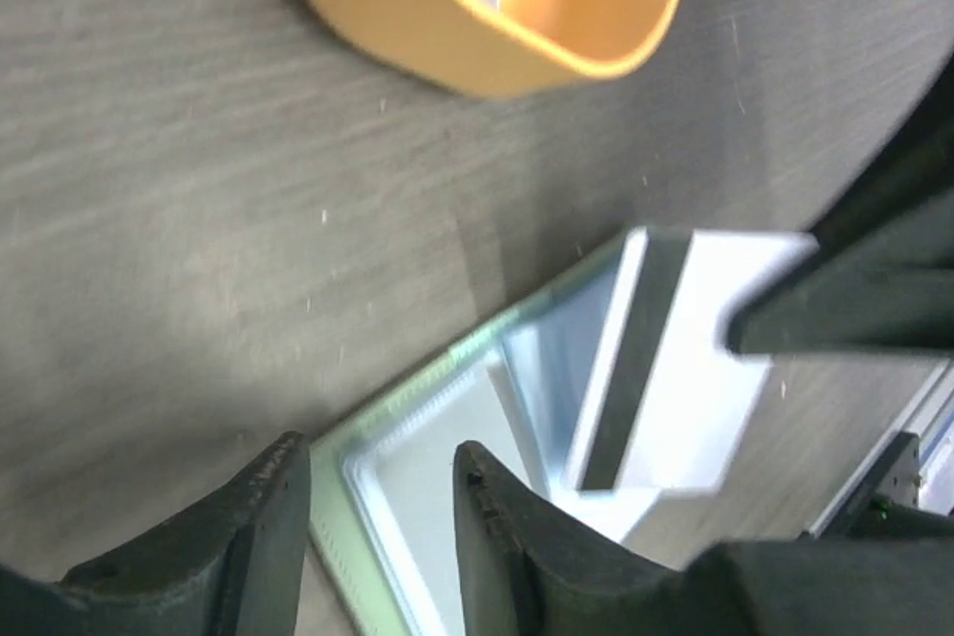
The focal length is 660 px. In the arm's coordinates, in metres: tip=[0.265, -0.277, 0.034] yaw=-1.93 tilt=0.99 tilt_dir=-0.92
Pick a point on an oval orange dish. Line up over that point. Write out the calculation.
Oval orange dish: at (512, 49)
Spot straight below the gripper: (327, 436)
Gap right in the picture ≈ 0.018 m
Gap up in the picture ≈ 0.086 m
Picture right, in the arm's axes = (cos(yaw), sin(yaw)) = (cos(-1.93), sin(-1.93)) = (-0.352, -0.936)
Picture up, in the arm's axes = (-sin(yaw), cos(yaw)) = (0.936, -0.352)
Move = gap right * picture right + gap up * picture up = 0.018 * (-0.352, -0.936) + 0.086 * (0.936, -0.352) = (0.074, -0.047) m
Goal = tip + move = (0.265, -0.277) + (0.074, -0.047) = (0.339, -0.324) m
Distance to move = sqrt(0.074^2 + (-0.047)^2) = 0.088 m
Lined up before the move (within 0.02 m)? 0.088 >= 0.02, so no
